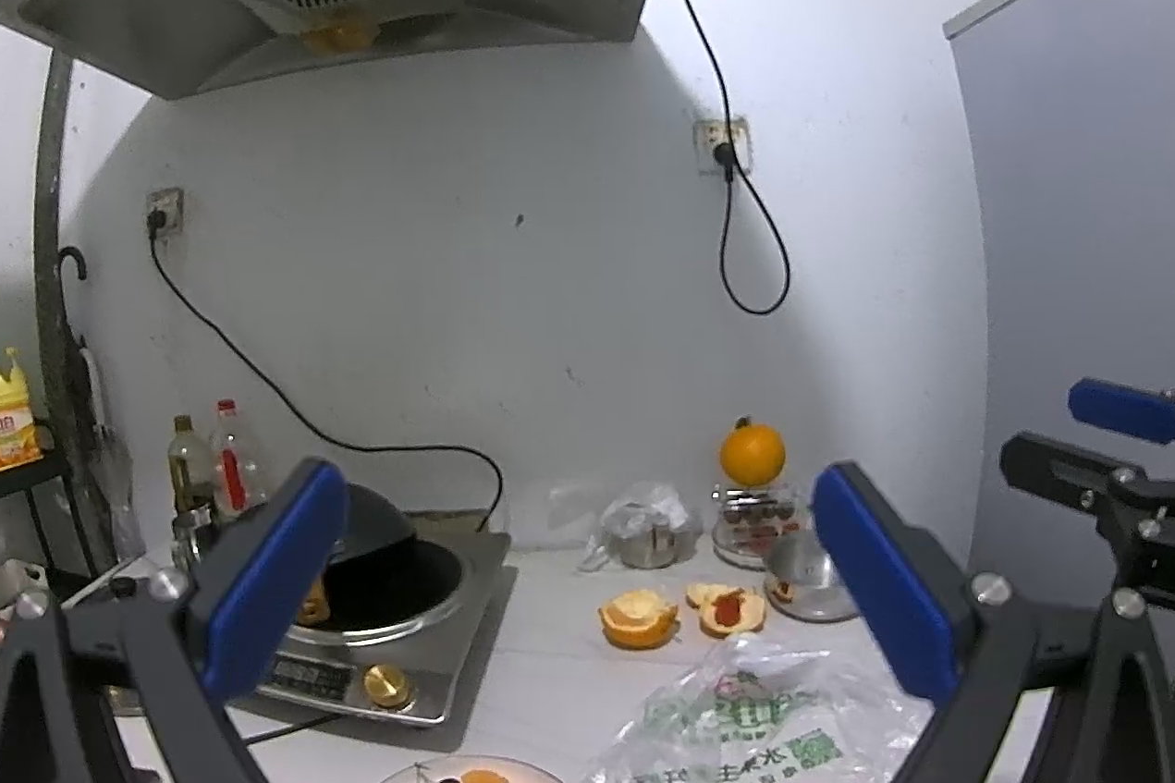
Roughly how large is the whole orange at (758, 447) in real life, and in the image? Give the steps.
True size ≈ 9.2 cm
Edges: (734, 482), (772, 428)
Size in the image = √((772 − 734)² + (482 − 428)²) = 66 px
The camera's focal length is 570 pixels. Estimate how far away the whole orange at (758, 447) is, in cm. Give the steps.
Distance = focal length × true size ÷ size in the image = 570 × 9.2 ÷ 66 = 79.5 cm
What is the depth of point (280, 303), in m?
0.863
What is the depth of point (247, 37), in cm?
76.0
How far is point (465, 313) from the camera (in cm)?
87.3
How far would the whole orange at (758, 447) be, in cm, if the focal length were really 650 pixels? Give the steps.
Distance = focal length × true size ÷ size in the image = 650 × 9.2 ÷ 66 = 90.6 cm
